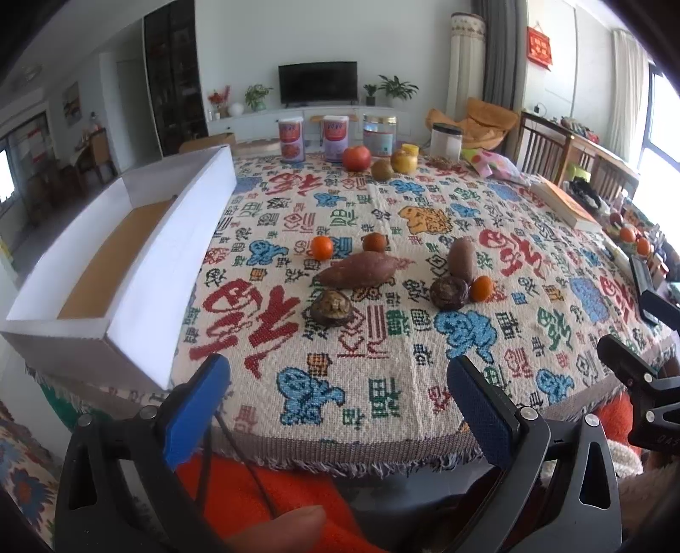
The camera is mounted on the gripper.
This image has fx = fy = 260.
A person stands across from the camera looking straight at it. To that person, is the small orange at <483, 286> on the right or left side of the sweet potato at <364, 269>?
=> left
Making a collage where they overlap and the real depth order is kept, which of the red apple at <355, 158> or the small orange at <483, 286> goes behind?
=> the red apple
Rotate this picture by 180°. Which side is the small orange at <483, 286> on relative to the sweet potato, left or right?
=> left
